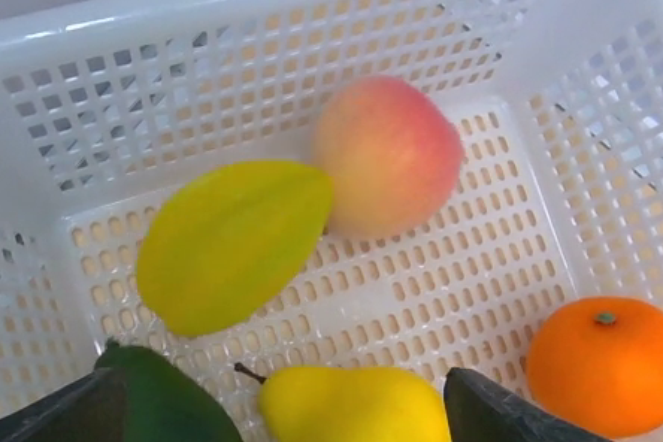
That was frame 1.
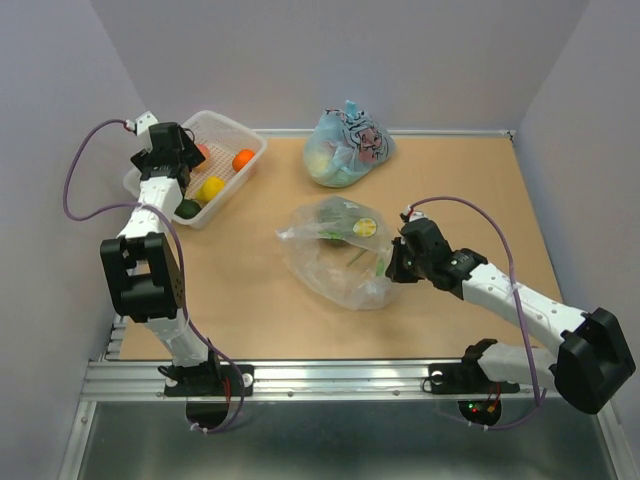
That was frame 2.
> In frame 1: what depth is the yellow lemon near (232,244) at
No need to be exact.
10 inches
